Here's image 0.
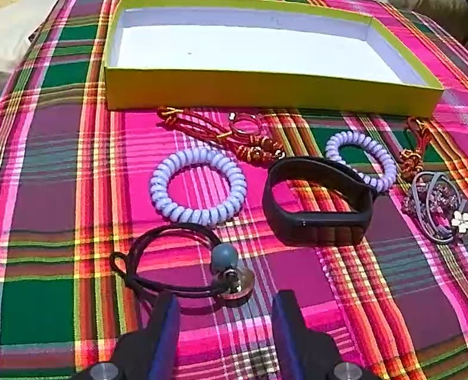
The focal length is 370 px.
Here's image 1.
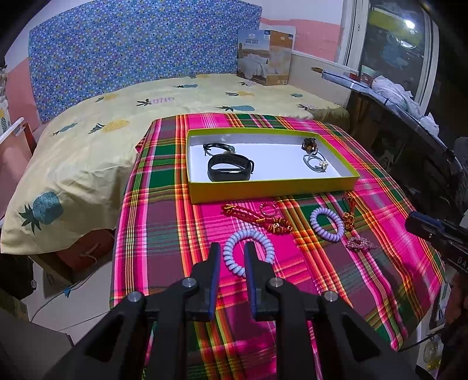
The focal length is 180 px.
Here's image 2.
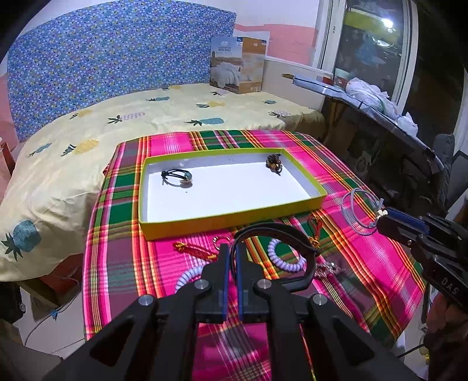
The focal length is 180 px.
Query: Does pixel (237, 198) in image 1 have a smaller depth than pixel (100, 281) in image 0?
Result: Nope
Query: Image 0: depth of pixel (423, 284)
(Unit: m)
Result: 0.188m
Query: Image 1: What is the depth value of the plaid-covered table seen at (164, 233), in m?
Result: 0.186m
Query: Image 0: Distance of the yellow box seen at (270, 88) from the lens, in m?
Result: 0.255m
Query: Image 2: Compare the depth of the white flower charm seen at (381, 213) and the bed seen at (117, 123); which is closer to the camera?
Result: The white flower charm
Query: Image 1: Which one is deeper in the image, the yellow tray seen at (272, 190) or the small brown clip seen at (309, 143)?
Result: The small brown clip
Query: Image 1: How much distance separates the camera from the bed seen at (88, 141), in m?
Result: 0.450m
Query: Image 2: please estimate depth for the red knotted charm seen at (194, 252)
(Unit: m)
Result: 0.205m
